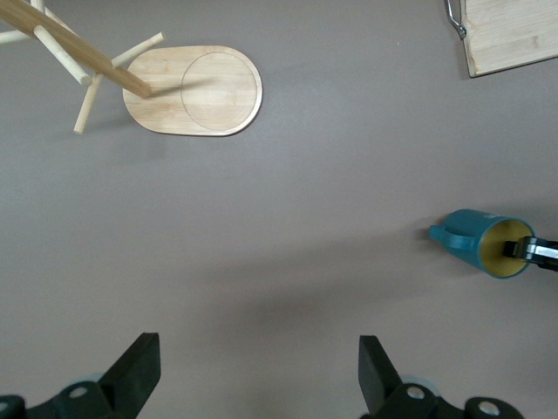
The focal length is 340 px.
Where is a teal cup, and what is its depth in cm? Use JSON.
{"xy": [473, 235], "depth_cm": 46.0}
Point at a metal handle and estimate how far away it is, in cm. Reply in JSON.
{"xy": [459, 28], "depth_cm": 51.1}
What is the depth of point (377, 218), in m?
0.555
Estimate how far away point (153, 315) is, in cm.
57.9
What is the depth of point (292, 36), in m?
0.523
